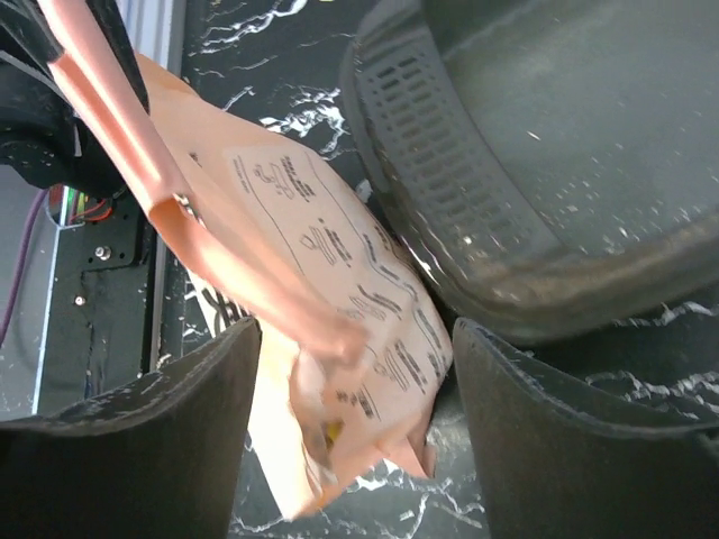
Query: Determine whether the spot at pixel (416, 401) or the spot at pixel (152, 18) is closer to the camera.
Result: The spot at pixel (416, 401)
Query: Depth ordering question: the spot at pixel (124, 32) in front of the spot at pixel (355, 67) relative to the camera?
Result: Yes
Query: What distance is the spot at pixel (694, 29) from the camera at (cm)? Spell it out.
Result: Thirty-one centimetres
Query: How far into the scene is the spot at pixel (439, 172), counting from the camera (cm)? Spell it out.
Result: Twenty-seven centimetres
